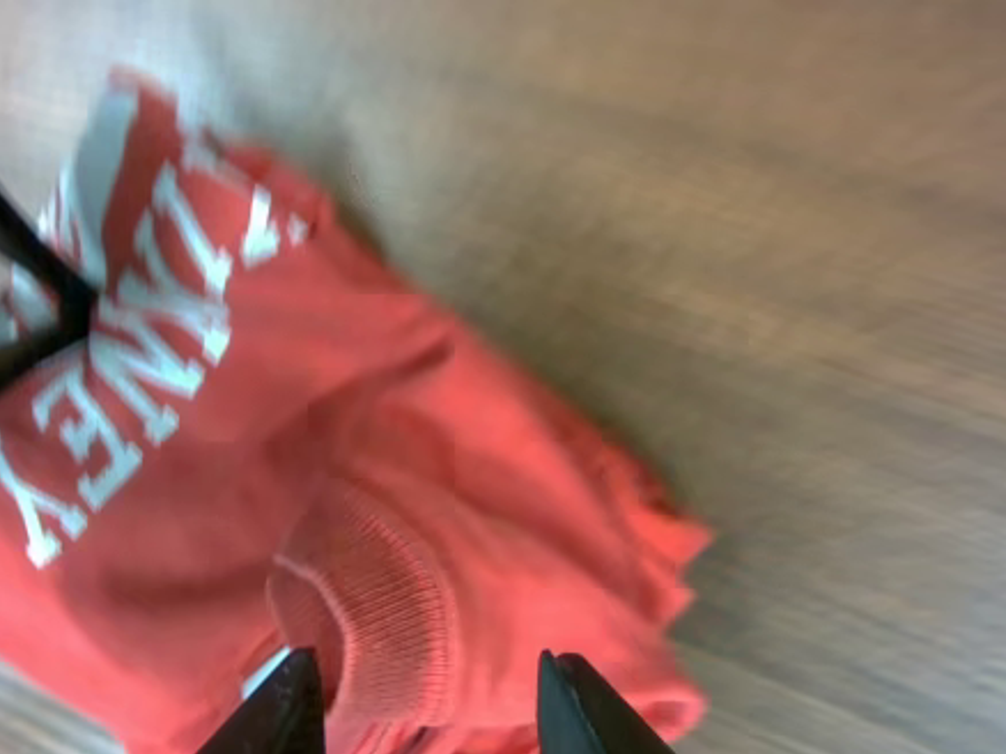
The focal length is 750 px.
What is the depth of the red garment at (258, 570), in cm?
21.4
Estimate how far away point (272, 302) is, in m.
0.21
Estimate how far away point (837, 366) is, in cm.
20.1
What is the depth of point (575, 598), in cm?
17.9
